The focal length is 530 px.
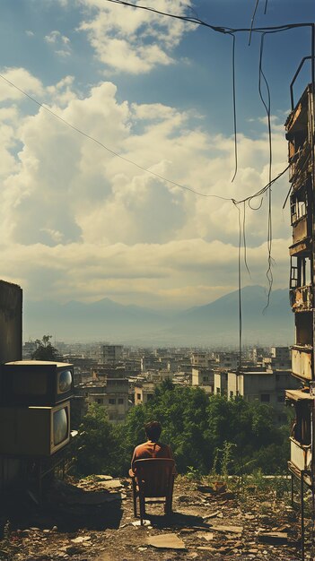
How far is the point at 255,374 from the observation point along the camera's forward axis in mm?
75188

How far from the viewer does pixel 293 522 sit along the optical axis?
31.6 feet

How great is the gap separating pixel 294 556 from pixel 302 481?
1481 mm

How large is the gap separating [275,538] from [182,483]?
4.97m

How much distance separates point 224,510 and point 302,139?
8.60 m

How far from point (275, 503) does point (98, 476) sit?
503 centimetres

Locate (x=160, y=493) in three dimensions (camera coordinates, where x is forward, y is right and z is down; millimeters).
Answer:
(9469, 49, 3841)

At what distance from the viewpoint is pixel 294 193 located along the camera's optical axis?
41.8ft

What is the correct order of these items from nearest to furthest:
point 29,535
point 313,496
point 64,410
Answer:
point 313,496
point 29,535
point 64,410

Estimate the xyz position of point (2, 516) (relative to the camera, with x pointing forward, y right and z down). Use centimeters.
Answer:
(940, -278, 423)

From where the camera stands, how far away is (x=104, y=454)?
42.6m

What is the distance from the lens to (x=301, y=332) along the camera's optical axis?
43.6 ft

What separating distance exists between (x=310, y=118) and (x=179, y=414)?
4201 centimetres

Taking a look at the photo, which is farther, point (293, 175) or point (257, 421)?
point (257, 421)

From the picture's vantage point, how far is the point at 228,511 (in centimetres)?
1051

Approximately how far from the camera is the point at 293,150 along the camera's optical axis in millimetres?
12992

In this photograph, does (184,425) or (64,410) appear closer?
(64,410)

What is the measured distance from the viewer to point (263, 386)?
7500cm

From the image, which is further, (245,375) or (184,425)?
(245,375)

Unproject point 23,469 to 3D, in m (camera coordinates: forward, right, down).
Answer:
(11.16, -2.84, 4.01)

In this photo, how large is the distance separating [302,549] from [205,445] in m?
38.8

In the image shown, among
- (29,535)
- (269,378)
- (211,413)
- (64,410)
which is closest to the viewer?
(29,535)

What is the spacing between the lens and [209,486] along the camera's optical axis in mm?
12773
